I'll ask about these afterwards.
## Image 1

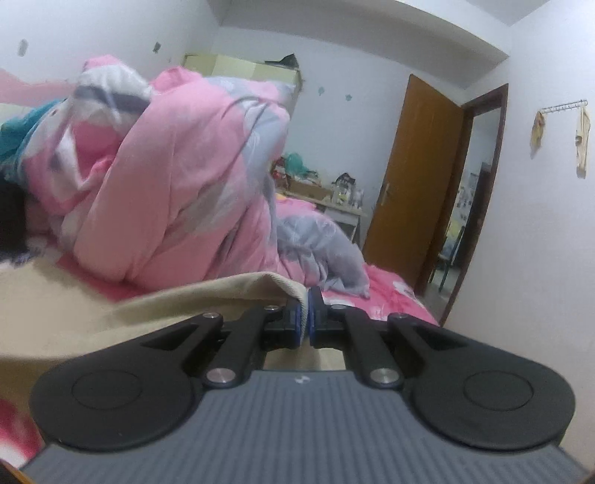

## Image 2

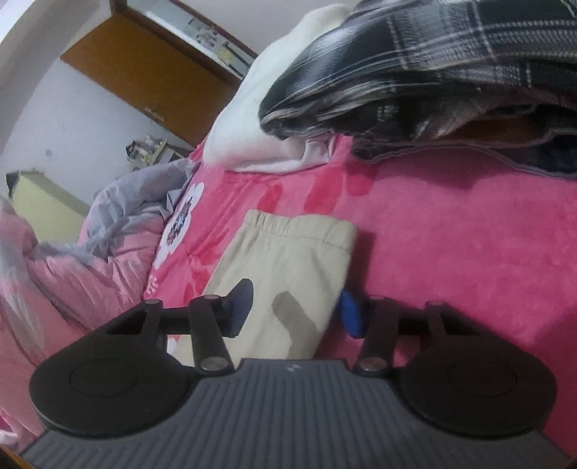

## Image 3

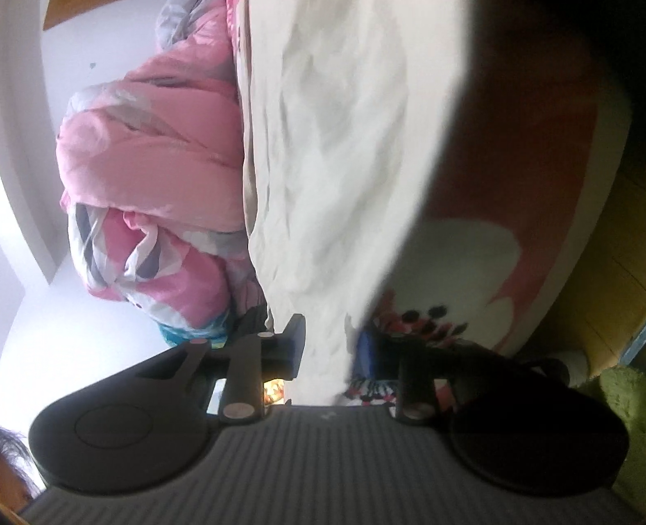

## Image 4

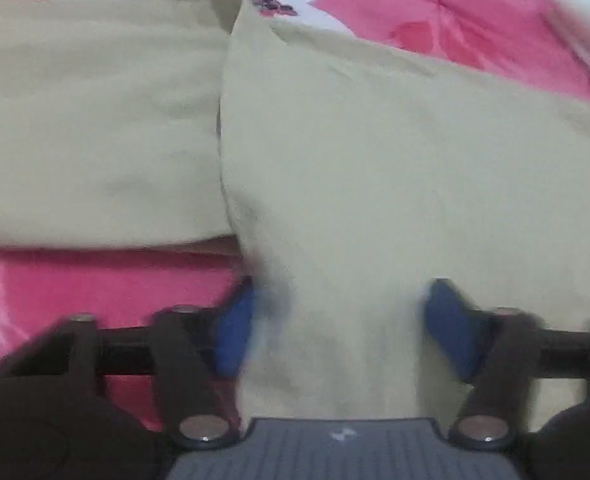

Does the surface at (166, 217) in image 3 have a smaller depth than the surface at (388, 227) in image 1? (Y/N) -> Y
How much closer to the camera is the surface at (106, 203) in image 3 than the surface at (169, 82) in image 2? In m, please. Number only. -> 1.40
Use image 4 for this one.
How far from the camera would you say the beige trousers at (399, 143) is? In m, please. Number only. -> 0.23
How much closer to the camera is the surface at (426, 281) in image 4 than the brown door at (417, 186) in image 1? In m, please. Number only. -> 2.27
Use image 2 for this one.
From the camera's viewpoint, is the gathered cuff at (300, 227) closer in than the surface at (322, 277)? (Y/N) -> N
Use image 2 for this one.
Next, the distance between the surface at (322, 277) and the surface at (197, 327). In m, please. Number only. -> 0.08
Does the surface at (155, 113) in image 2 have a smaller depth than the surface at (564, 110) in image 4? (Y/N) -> N
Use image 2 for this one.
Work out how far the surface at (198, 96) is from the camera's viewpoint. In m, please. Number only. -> 2.08
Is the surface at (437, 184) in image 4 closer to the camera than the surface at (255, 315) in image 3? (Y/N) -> Y
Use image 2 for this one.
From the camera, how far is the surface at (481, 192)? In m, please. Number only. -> 0.10
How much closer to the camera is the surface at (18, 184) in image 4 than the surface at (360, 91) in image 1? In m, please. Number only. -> 2.22
